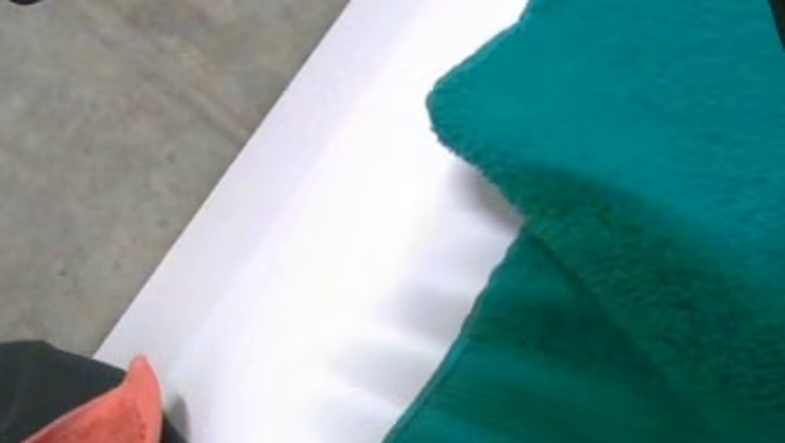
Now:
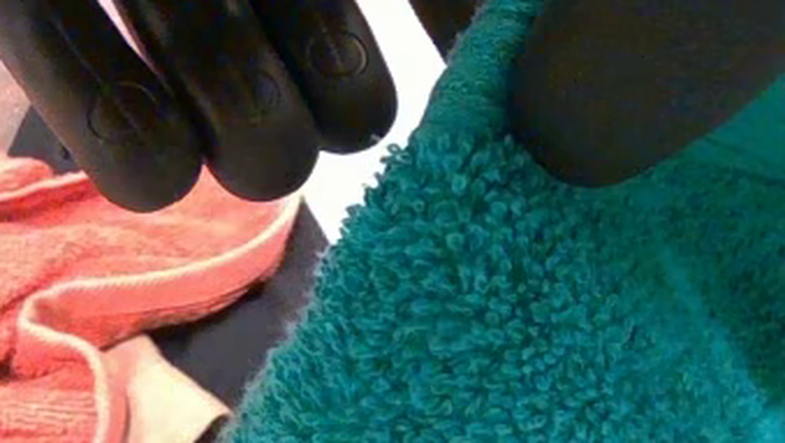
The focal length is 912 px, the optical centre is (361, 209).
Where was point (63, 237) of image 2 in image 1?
out of view
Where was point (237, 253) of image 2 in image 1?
out of view
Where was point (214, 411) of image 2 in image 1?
out of view
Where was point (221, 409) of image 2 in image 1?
out of view
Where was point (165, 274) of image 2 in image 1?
out of view
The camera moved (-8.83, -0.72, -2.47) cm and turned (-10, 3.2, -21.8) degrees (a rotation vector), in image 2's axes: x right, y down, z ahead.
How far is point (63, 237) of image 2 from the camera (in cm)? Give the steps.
In image 1: out of view, so can't triangulate
Depth: about 32.9 cm
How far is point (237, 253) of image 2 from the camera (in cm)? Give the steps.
In image 1: out of view, so can't triangulate
Depth: about 34.5 cm
